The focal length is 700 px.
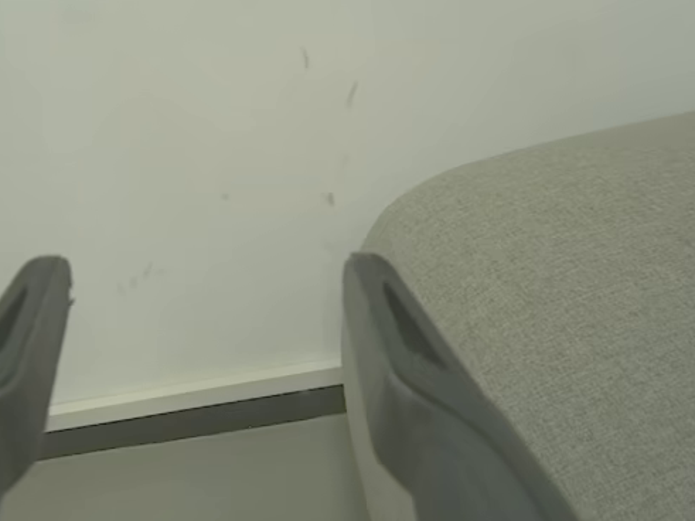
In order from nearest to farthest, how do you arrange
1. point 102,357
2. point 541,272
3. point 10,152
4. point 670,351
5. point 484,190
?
point 670,351
point 541,272
point 484,190
point 10,152
point 102,357

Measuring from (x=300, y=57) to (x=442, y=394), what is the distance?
0.481m

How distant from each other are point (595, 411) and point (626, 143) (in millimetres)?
208

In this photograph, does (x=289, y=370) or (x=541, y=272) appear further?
(x=289, y=370)

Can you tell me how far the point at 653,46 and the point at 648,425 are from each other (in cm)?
40.3

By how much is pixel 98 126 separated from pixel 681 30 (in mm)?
465

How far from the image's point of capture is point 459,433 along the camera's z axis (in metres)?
0.080

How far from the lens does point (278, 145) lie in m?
0.566

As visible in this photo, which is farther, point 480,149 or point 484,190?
point 480,149

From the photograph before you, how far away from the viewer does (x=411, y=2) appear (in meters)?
0.522

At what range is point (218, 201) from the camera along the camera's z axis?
58.5 cm

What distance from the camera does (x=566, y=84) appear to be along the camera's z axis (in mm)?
575

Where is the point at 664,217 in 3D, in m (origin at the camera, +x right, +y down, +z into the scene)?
(0.146, -0.021, 0.350)

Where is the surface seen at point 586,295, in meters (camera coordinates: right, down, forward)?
(0.100, 0.014, 0.320)

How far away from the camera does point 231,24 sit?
1.668ft

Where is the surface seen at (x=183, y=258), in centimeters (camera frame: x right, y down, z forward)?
(-14.9, 0.0, 61.0)

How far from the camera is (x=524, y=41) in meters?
0.551

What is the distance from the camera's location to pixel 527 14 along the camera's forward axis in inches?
21.28

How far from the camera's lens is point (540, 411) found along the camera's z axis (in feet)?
0.930

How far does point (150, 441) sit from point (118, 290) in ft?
0.614

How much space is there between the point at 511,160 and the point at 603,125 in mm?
193

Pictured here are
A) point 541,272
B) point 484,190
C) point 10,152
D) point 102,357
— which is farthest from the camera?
point 102,357

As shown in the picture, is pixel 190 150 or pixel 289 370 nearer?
pixel 190 150
